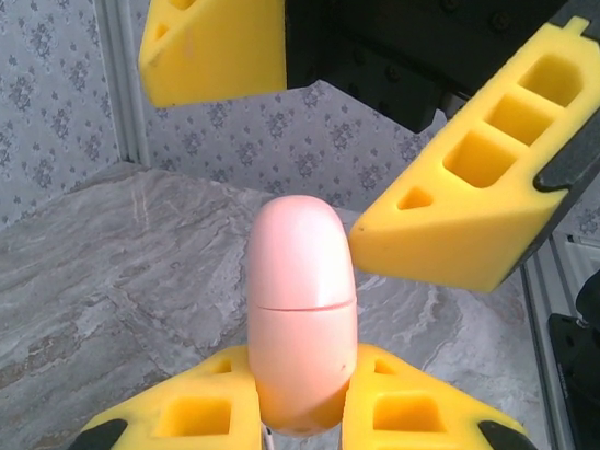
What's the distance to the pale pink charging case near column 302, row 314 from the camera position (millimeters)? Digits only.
69
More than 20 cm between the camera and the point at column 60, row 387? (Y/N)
Y
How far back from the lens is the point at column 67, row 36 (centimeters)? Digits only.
65.6
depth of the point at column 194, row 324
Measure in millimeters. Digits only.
475
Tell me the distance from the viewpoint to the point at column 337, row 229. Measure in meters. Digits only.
0.076
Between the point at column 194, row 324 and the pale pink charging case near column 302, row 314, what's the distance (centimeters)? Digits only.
43.3
